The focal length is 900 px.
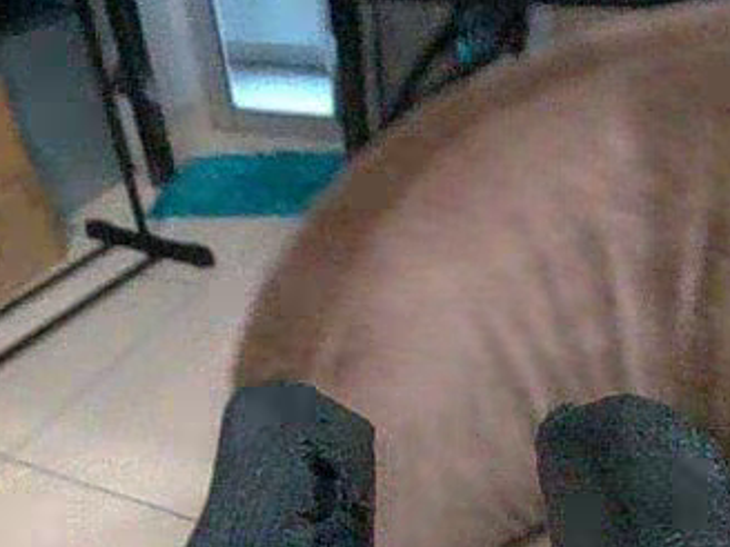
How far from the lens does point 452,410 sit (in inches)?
24.11

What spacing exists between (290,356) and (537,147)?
0.225 metres

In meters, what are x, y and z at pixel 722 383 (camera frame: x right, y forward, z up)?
(0.257, 0.640, -0.079)

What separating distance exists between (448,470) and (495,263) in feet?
0.479

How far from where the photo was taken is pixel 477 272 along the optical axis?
611 mm

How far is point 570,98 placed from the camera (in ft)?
2.135

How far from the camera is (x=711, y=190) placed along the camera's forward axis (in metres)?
0.621

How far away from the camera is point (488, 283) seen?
0.615m

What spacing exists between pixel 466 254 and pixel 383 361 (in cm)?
9.2

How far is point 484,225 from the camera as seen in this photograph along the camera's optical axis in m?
0.615

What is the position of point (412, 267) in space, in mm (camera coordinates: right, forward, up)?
(32, 596, 3)

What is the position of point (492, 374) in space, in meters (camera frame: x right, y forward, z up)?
(0.089, 0.623, -0.071)

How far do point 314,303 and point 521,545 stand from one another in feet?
0.876

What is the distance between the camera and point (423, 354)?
1.961 feet

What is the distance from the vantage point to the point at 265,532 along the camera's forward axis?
2.66 inches

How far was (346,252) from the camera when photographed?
59.7 centimetres
